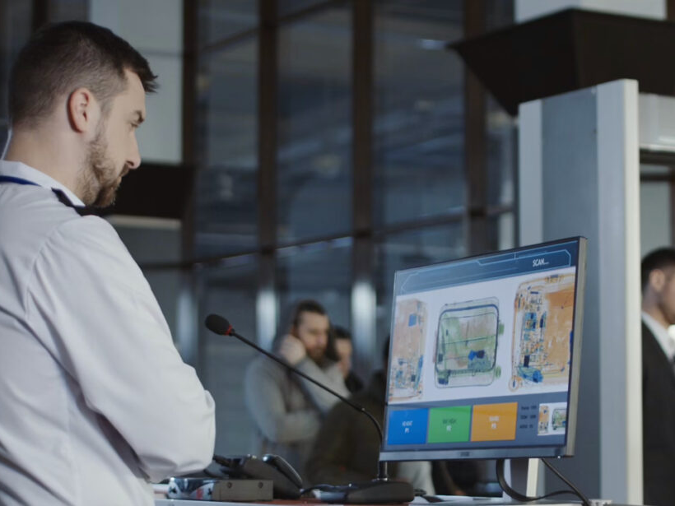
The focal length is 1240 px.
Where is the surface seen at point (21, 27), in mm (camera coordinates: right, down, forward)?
(-3006, -2148, 11864)

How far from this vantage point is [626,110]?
8.73 feet

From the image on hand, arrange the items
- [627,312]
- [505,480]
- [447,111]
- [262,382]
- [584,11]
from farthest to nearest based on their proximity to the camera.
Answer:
[447,111] > [262,382] > [584,11] > [627,312] > [505,480]

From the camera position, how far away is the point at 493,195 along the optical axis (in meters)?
6.41

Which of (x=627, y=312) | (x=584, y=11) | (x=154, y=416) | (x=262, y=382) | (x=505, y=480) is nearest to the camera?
(x=154, y=416)

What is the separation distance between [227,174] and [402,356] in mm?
6754

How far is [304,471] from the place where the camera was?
472cm

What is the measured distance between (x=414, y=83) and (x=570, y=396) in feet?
17.3

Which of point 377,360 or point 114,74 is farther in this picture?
point 377,360

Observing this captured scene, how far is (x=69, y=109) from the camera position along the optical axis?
1.75 metres

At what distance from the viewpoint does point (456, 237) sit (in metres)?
6.67

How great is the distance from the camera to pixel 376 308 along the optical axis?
7372 mm

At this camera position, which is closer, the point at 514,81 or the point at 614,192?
the point at 614,192

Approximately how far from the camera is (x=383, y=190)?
24.3 feet

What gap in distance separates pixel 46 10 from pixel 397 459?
9.82m

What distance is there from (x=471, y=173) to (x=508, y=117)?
0.40 m

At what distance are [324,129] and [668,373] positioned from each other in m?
4.68

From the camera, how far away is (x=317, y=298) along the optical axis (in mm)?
7896

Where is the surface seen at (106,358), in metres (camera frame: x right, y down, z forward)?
(-0.30, 0.14, 1.62)

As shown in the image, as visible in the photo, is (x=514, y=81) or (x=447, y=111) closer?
(x=514, y=81)

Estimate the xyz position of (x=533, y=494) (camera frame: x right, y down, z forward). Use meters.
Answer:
(0.35, 0.43, 2.18)

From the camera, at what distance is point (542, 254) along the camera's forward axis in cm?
213

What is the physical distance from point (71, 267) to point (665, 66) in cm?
276
